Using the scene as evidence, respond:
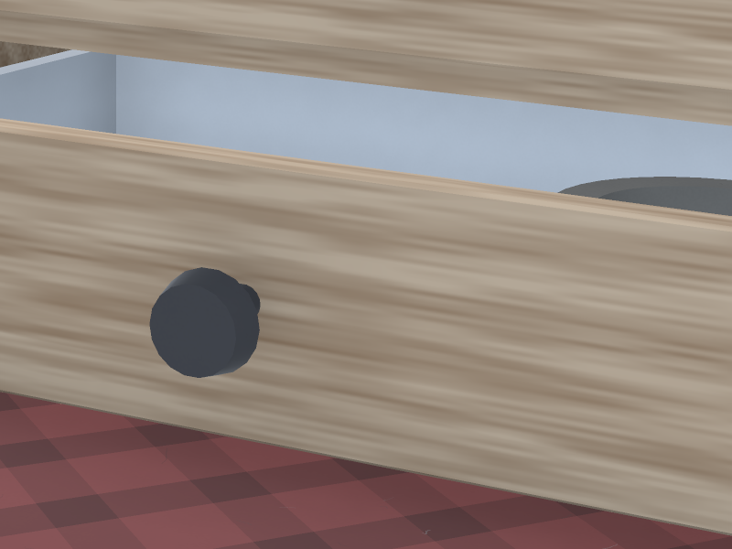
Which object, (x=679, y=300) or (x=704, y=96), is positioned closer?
(x=679, y=300)

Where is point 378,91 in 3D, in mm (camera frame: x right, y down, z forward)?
(5, -68, 677)

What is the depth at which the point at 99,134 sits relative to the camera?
1.607 feet

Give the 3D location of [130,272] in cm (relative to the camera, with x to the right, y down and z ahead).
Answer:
(-6.2, -0.1, 48.7)

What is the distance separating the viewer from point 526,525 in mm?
469

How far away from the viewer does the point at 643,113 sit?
0.54 m

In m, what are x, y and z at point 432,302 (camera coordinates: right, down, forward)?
(0.016, 0.007, 0.455)

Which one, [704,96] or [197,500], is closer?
[197,500]

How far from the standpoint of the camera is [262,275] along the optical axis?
0.47 m

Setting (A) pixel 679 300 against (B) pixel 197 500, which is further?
(B) pixel 197 500

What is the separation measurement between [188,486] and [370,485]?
4.8 cm

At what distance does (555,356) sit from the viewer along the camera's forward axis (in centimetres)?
44.5

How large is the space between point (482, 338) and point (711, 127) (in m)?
0.21

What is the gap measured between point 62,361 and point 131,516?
58 millimetres

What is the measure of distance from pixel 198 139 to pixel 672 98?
23.6cm

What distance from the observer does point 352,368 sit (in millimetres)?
468

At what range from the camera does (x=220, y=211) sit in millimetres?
472

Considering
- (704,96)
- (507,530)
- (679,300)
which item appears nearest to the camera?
(679,300)

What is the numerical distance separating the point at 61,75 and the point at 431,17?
7.56 inches

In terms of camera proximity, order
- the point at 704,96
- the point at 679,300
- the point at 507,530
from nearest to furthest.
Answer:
the point at 679,300 < the point at 507,530 < the point at 704,96

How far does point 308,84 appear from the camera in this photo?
687 mm

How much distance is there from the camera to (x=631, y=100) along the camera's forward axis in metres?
0.54

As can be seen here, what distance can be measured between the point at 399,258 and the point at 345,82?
23.6 cm
